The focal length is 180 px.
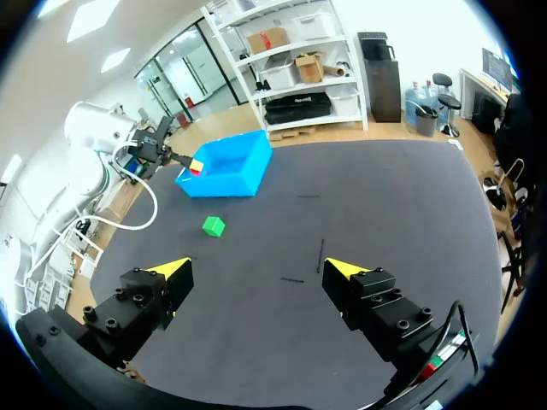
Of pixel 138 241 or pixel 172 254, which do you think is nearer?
pixel 172 254

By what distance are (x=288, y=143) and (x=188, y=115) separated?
320.9 centimetres

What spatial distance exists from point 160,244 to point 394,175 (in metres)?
0.581

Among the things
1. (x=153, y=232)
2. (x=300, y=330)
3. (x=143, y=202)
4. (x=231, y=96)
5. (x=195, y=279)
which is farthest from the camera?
(x=231, y=96)

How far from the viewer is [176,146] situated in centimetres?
324.1

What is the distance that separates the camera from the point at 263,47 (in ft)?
3.954

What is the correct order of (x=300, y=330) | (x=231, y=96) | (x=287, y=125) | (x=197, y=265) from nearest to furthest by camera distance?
1. (x=300, y=330)
2. (x=197, y=265)
3. (x=287, y=125)
4. (x=231, y=96)

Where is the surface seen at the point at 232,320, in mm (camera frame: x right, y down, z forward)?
(-49, 193, 237)

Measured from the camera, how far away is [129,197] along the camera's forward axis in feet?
9.038

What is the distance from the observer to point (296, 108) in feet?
5.564

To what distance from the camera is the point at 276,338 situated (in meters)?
0.199

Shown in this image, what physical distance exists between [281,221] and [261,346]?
221mm

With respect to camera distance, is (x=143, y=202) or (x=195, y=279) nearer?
(x=195, y=279)

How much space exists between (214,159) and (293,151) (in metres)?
0.255

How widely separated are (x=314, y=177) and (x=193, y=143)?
2.969 meters

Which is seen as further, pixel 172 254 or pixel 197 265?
pixel 172 254

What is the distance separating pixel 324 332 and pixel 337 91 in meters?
1.947

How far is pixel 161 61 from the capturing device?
2.824 metres

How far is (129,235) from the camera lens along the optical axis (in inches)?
20.35

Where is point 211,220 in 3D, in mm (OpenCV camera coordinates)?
(-108, 45, 362)

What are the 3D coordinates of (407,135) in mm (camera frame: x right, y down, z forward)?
(1377, -615, 1254)

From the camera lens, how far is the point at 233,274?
295 mm

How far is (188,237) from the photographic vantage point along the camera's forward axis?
39.8cm
